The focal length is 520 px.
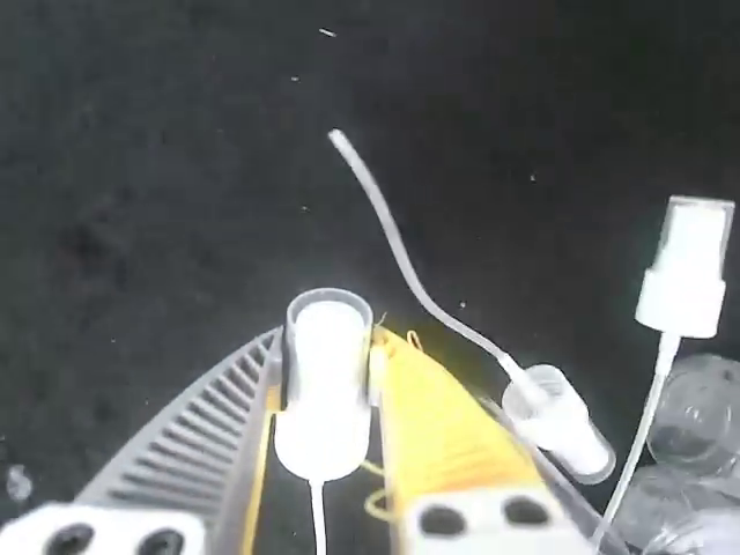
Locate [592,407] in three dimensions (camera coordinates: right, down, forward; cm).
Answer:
(8.3, 4.9, 18.6)

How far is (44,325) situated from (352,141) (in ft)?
0.382

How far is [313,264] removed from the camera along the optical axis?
0.169m

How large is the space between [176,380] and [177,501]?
0.105 m

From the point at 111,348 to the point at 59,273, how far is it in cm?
2.9

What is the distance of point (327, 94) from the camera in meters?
0.156

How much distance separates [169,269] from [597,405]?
153 millimetres

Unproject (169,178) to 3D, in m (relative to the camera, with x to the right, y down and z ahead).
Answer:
(-0.057, -0.028, 0.161)

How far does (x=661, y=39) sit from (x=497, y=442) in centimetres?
13.3

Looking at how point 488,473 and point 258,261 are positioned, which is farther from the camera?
point 258,261

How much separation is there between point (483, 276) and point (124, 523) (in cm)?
12.9

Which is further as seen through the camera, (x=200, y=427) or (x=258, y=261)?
(x=258, y=261)

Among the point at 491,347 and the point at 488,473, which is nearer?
the point at 488,473

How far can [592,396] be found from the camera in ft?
0.606

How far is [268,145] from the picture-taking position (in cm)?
15.9

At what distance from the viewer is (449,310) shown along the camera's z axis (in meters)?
0.174

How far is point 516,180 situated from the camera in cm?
16.4

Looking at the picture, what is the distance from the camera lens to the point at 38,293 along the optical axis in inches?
6.67

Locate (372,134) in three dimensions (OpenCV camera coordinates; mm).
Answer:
(5, -41, 159)

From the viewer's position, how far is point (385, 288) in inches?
6.76

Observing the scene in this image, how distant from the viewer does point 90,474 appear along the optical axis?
18.7 centimetres
